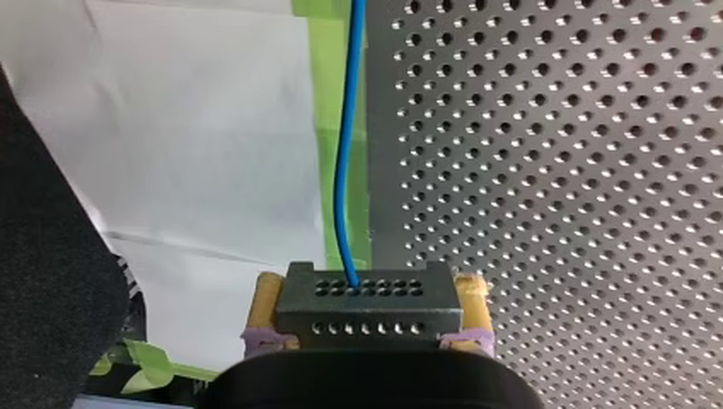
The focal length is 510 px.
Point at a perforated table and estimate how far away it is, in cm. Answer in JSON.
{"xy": [553, 171], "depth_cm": 36.1}
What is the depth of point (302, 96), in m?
0.386
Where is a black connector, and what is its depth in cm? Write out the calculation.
Location: (367, 311)
Endpoints: (277, 305), (459, 305)
Span in pixels = 459 − 277 = 182 px
Physical span ≈ 4.1 cm
Distance = focal length × physical span ÷ span in pixels = 510 × 4.1 ÷ 182 = 11.5 cm
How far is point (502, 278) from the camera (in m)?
0.429
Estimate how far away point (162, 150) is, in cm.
47.4
